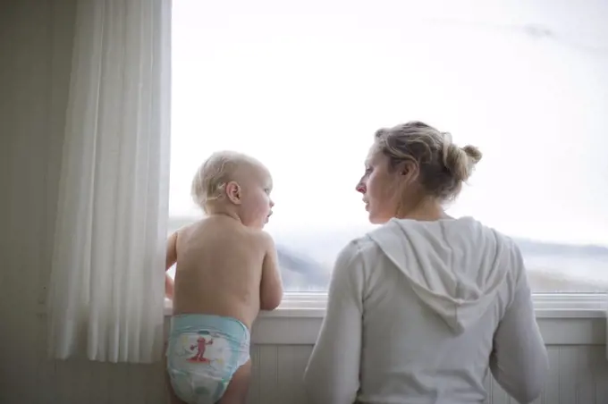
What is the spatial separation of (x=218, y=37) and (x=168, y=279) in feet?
2.82

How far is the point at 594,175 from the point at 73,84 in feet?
5.72

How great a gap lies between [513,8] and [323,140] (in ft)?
2.75

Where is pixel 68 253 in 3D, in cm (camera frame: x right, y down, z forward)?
(-67, 15, 158)

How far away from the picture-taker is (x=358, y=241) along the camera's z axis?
1313 mm

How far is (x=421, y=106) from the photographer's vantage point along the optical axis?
6.30 feet

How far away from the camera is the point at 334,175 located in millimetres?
1911

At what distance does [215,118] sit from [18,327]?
0.92 metres

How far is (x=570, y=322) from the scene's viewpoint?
174 cm

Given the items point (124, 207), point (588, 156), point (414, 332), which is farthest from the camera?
point (588, 156)

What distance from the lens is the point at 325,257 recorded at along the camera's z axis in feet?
6.25

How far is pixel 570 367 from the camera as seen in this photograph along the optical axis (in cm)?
174

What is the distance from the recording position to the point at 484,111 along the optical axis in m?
1.93

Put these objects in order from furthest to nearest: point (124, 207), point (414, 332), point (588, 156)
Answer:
point (588, 156) → point (124, 207) → point (414, 332)

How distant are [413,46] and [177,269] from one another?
44.1 inches

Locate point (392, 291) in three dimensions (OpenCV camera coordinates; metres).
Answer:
(0.20, 0.21, 1.26)

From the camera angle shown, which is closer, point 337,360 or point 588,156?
point 337,360

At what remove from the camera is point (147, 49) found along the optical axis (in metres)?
1.62

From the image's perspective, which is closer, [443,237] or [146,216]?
[443,237]

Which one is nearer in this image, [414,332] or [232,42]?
[414,332]

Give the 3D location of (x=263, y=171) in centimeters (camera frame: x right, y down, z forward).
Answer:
(-12, -9, 168)

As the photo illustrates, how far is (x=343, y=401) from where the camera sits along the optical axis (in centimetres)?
128

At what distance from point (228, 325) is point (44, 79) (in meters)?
1.00
